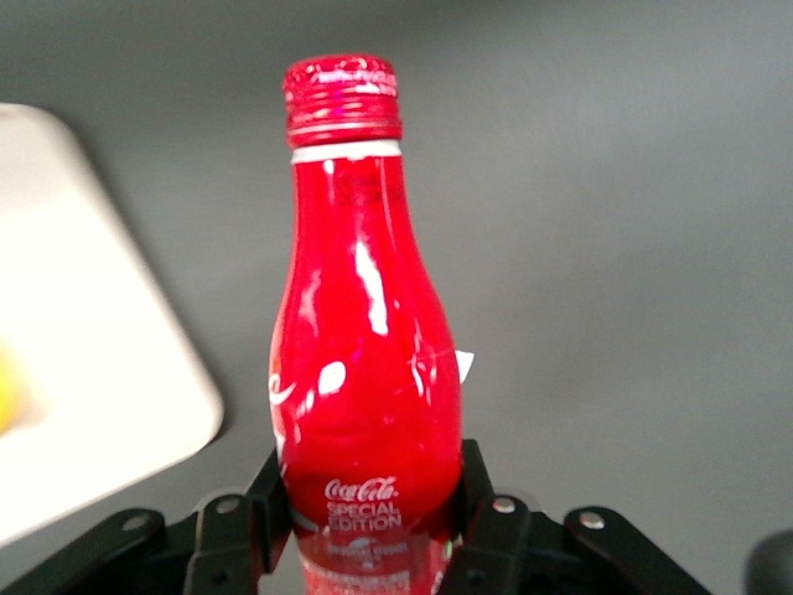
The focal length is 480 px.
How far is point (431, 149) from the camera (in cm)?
35.2
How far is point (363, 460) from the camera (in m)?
0.112
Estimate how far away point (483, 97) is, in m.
0.349
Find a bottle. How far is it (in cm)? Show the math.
Pixel: (364, 377)
Opposite edges: (275, 326), (446, 323)
Size in pixels = √((446 − 275)² + (326 − 323)²) = 171 px
Actual size ≈ 4.3 cm
Distance from the camera = focal length × actual size / size in pixels = 480 × 4.3 / 171 = 12.1 cm
